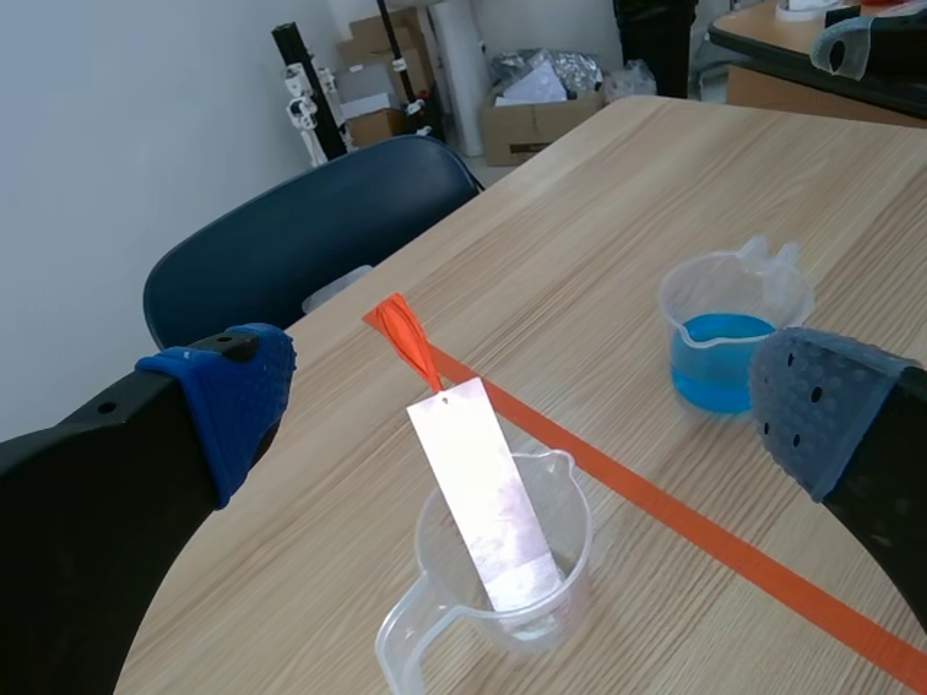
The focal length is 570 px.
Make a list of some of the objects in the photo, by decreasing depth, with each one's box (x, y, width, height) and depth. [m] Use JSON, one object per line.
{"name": "cardboard box", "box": [481, 93, 123, 74], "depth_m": 2.395}
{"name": "silver plastic bag", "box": [490, 49, 113, 45], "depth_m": 2.368}
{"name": "black trash bag", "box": [614, 0, 83, 98], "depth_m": 2.331}
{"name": "cardboard box", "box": [337, 39, 96, 61], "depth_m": 2.296}
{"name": "cardboard box", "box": [348, 109, 59, 39], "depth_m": 2.248}
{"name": "dark blue chair", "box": [143, 136, 338, 212], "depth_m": 0.706}
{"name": "clear plastic measuring cup", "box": [659, 236, 155, 177], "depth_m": 0.440}
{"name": "white bookmark", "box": [407, 378, 155, 233], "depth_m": 0.320}
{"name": "clear plastic measuring cup", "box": [375, 450, 217, 245], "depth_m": 0.293}
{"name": "orange tape strip", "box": [432, 345, 495, 350], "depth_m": 0.287}

